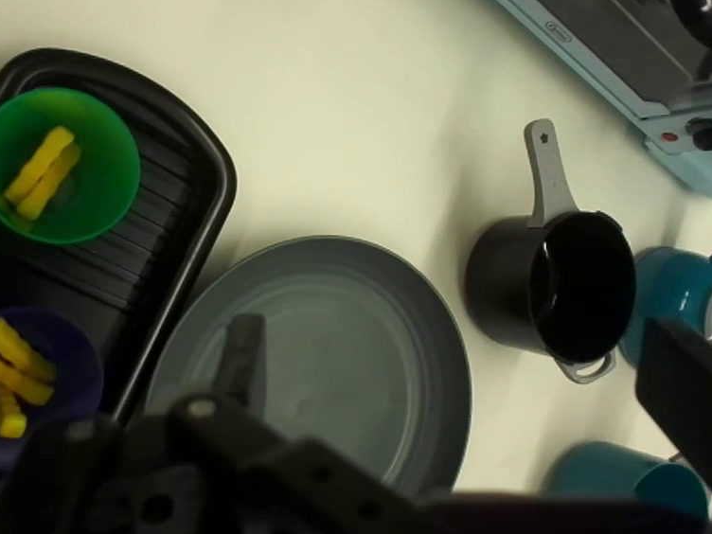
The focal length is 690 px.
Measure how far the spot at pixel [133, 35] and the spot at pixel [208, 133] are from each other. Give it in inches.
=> 3.2 inches.
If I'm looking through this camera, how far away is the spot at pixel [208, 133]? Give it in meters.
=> 0.427 meters.
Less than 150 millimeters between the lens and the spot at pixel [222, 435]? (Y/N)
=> Y.
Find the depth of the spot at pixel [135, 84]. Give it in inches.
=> 15.8 inches.
